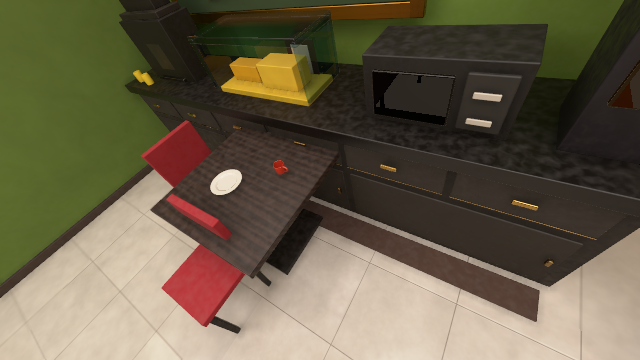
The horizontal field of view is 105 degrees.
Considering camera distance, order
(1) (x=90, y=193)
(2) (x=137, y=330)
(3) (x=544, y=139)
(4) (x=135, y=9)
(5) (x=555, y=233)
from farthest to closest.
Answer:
1. (1) (x=90, y=193)
2. (4) (x=135, y=9)
3. (2) (x=137, y=330)
4. (5) (x=555, y=233)
5. (3) (x=544, y=139)

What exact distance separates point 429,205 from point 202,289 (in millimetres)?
1499

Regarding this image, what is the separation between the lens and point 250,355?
164.1cm

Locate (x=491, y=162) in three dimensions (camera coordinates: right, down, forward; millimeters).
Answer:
(757, -77, 1093)

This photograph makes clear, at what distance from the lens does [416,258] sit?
5.915 ft

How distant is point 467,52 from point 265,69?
4.092 ft

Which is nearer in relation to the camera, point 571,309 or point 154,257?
point 571,309

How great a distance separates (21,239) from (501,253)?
4.114 meters

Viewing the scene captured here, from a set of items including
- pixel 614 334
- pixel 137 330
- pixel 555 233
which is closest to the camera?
pixel 555 233

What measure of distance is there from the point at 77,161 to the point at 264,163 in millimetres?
2329

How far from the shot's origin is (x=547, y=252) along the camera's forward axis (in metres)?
1.318

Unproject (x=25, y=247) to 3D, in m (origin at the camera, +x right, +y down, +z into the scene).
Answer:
(-2.909, 0.667, 2.446)

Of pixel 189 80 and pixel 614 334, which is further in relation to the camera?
pixel 189 80

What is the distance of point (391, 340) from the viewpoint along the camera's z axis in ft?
5.041

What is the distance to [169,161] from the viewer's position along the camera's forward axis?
1.963 meters

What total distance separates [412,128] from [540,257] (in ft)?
3.320

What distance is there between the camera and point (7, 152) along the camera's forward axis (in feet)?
7.153

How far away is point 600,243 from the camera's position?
1.130 m

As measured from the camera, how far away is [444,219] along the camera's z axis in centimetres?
156.9

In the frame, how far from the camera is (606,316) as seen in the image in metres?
1.403

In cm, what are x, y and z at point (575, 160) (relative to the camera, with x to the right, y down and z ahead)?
(104.7, -8.0, 101.5)

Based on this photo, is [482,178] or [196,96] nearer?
[482,178]

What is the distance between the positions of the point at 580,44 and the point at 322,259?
6.626ft
